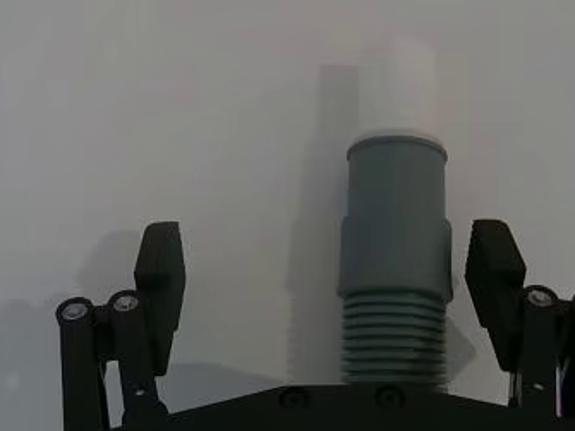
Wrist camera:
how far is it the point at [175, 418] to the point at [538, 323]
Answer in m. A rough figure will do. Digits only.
0.08

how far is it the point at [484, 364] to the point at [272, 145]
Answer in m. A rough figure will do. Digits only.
0.09

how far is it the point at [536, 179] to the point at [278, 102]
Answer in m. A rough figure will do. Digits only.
0.08

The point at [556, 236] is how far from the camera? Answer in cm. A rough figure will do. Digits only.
20

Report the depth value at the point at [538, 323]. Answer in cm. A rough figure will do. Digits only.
14

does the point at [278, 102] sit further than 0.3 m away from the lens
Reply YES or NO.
NO

